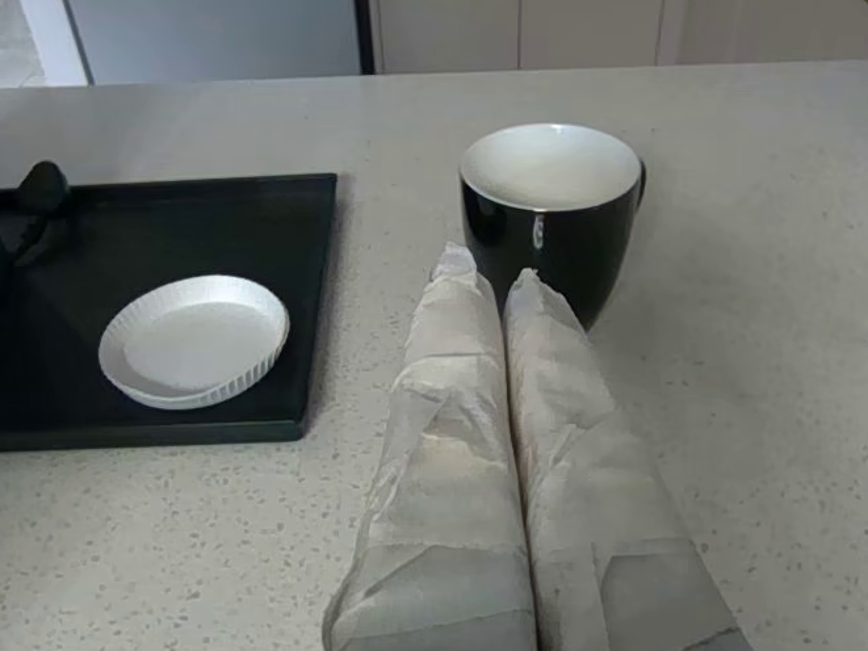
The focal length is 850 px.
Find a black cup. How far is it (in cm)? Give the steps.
Pixel: (548, 175)
Opposite edges: (462, 195), (628, 237)
Size in the image = sqrt((628 - 462)^2 + (237 - 195)^2) = 171 px
Physical size ≈ 8.1 cm
Depth = focal length * physical size / size in the image = 850 * 8.1 / 171 = 40.3 cm
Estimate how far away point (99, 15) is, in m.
1.81
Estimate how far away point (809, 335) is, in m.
0.46
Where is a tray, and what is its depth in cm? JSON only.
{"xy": [5, 389], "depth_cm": 44.4}
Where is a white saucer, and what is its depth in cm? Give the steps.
Pixel: (192, 343)
Opposite edges: (104, 373), (286, 312)
Size in the image = sqrt((286 - 104)^2 + (373 - 312)^2) = 192 px
Physical size ≈ 10.0 cm
Depth = focal length * physical size / size in the image = 850 * 10.0 / 192 = 44.3 cm
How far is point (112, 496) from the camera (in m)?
0.39
